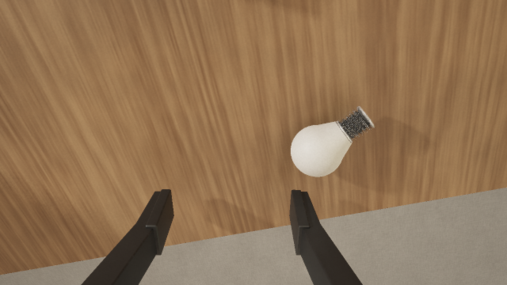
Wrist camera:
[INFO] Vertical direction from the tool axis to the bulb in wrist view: up
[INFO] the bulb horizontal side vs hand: right
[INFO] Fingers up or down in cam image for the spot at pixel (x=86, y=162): up
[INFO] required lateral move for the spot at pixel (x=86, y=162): left
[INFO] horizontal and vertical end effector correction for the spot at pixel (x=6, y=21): 0.100 m left, 0.096 m up
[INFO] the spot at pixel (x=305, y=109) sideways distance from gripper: 0.040 m right
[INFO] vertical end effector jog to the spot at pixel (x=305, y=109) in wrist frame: 0.051 m up
